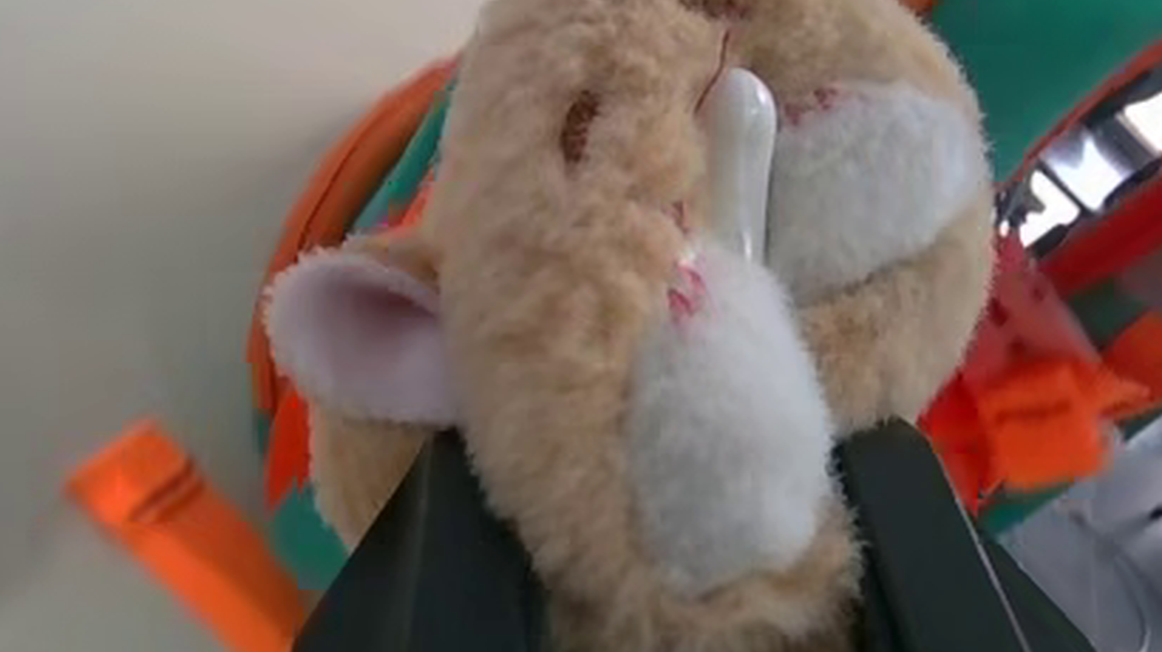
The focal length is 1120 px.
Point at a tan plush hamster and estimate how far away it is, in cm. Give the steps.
Position in the image: (658, 287)
Edges: (264, 295), (831, 455)
Size in the image = √((831 - 264)² + (455 - 295)²) = 589 px
Actual size ≈ 3.9 cm
Distance from the camera = focal length × actual size / size in the image = 1120 × 3.9 / 589 = 7.4 cm
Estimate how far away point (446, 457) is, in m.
0.073
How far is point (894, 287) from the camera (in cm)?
8.5
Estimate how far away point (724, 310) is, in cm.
7.1
